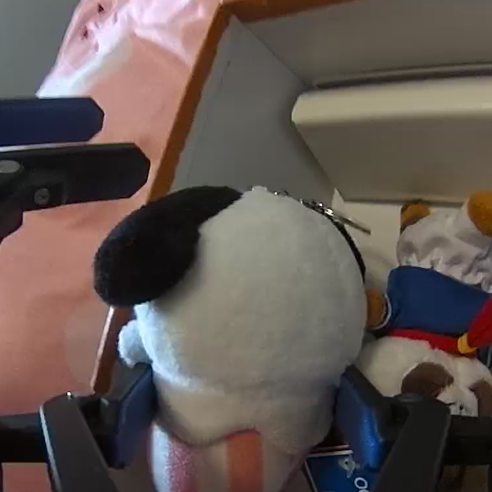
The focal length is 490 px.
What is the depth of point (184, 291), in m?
0.11
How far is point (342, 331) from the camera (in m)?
0.12
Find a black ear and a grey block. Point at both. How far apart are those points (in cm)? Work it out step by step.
Black ear: pixel (159, 248), depth: about 11.0 cm
Grey block: pixel (477, 144), depth: about 18.3 cm
Gap across the image: about 12.3 cm
Depth gap = 18.3 - 11.0 = 7.3 cm
Total distance = sqrt(gap across the image^2 + depth gap^2) = sqrt(12.3^2 + 7.3^2) = 14.3 cm
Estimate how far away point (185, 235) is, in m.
0.11
